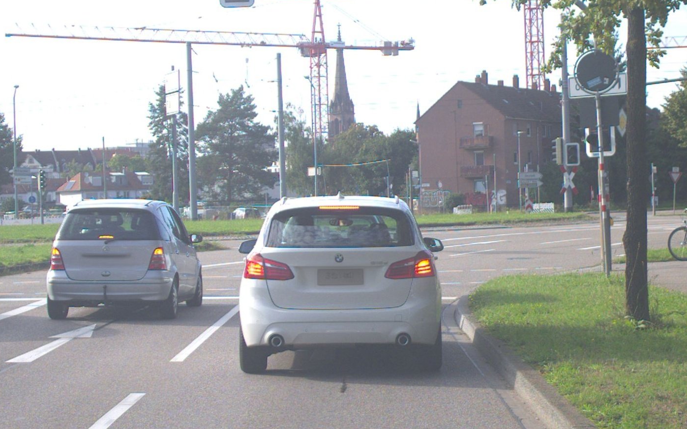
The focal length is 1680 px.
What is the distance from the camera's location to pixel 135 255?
21464 millimetres

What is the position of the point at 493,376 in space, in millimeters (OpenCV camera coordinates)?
(1291, 1392, 14495)

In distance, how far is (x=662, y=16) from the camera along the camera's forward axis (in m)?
18.1

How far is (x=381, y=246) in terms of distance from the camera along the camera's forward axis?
14.4 metres

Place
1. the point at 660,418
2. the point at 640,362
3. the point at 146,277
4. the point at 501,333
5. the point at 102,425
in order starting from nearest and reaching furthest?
1. the point at 660,418
2. the point at 102,425
3. the point at 640,362
4. the point at 501,333
5. the point at 146,277

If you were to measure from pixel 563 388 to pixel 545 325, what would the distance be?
5396mm

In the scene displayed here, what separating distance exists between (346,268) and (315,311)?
0.45 meters

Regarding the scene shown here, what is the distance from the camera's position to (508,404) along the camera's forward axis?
12.5 meters

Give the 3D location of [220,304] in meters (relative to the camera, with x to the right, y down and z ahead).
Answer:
(-1.77, 1.30, 24.26)

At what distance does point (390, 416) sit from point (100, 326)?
9219 millimetres

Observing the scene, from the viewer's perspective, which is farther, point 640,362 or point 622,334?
point 622,334

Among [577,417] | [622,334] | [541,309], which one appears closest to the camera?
[577,417]

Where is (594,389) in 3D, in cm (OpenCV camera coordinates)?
(179, 124, 1198)

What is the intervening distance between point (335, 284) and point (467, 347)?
3727 millimetres

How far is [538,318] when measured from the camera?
18566 mm

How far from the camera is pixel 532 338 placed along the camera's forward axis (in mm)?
15838

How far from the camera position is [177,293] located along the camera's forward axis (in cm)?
2144

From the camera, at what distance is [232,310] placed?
76.1ft

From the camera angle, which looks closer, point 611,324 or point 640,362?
point 640,362

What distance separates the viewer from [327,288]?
14275mm

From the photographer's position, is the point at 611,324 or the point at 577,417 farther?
the point at 611,324

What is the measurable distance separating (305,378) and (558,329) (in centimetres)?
329

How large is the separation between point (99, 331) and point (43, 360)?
135 inches
